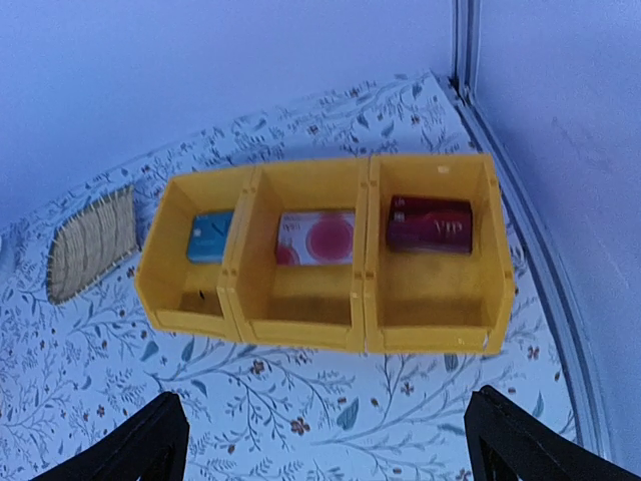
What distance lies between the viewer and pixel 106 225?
0.47m

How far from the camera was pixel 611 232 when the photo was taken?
237 mm

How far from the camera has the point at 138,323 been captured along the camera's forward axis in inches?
15.43

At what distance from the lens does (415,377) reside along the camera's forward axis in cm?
29.4

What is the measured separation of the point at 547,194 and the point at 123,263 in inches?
22.75

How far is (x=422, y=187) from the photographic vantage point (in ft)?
1.11

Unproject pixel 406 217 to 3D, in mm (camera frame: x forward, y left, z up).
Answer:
(344, -87, 21)

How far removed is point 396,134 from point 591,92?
255 mm

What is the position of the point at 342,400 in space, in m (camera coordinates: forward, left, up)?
(0.300, -0.019, -0.154)

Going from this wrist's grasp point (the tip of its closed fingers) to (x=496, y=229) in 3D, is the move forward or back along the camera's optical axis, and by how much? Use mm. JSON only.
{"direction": "forward", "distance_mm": 168}

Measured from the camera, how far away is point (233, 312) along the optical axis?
0.30m

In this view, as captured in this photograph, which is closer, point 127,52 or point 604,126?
point 604,126

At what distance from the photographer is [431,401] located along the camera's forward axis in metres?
0.28

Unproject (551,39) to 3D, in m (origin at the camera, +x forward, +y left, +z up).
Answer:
(0.240, -0.223, 0.193)

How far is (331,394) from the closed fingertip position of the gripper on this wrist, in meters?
0.23

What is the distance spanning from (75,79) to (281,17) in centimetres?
32.2

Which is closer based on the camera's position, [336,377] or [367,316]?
[367,316]

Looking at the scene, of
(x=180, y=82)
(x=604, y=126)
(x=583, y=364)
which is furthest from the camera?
(x=180, y=82)

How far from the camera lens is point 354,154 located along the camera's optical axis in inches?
16.86

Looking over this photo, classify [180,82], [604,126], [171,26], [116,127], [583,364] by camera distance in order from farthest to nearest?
[116,127]
[180,82]
[171,26]
[583,364]
[604,126]

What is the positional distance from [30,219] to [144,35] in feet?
1.77

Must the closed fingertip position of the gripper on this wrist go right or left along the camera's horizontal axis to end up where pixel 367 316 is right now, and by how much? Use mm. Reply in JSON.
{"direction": "right", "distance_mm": 35}

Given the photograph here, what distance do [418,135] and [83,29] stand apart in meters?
0.48

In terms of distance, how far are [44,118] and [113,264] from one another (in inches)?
11.83

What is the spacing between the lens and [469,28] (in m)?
0.39

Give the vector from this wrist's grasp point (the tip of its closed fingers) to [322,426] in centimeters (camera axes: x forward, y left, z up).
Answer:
(19.9, 0.1, -12.6)

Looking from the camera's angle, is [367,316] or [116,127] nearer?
[367,316]
